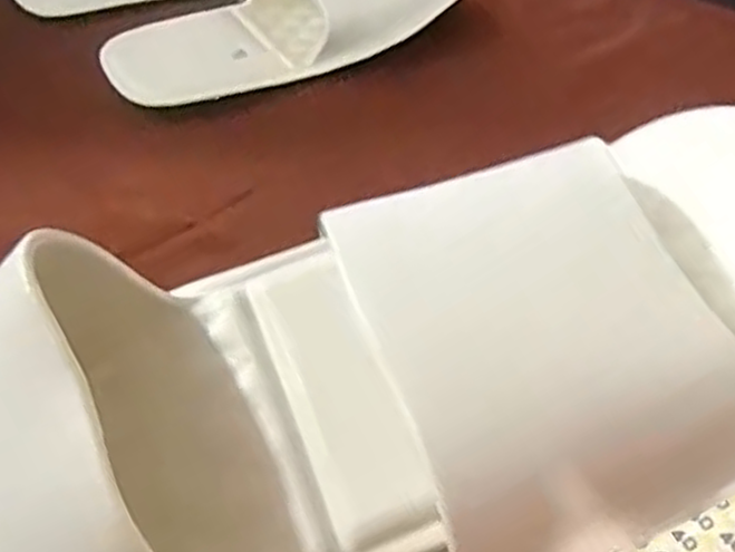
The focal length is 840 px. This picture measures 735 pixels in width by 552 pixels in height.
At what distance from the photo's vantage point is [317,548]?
0.215m

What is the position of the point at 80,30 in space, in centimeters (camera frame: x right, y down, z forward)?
(-20.8, -17.8, 58.8)

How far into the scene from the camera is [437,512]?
0.704ft

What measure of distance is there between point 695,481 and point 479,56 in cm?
42.5

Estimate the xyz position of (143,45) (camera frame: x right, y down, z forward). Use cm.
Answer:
(-15.1, -15.4, 54.8)

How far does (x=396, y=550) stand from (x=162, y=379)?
3.19 inches

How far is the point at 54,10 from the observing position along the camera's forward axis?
0.589 metres

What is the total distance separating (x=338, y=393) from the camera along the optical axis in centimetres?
22.9

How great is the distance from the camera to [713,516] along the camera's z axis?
0.367 meters

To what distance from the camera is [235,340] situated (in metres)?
0.241

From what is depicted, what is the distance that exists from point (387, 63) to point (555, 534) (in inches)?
16.37

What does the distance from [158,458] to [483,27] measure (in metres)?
0.467

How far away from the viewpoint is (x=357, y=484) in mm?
220

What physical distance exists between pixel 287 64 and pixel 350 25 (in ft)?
0.198

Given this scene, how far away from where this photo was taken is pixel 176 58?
21.00 inches

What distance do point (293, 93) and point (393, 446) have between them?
37.4 cm

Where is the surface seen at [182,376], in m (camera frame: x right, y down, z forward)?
(-0.054, 0.029, 0.237)

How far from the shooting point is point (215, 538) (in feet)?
0.724
